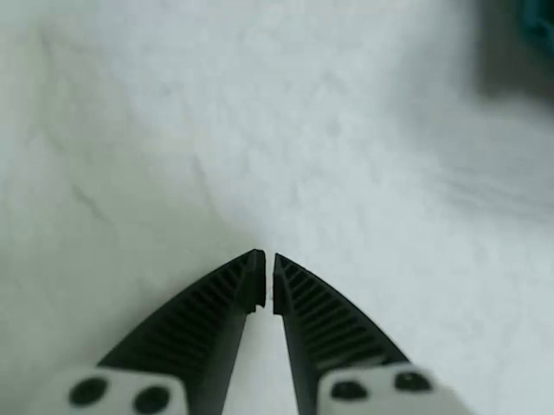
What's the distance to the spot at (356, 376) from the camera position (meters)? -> 0.077m
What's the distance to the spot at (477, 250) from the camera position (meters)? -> 0.146m
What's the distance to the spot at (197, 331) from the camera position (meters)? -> 0.094m
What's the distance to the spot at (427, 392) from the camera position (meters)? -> 0.074m
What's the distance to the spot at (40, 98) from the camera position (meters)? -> 0.138m
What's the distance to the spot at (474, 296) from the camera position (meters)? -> 0.144m
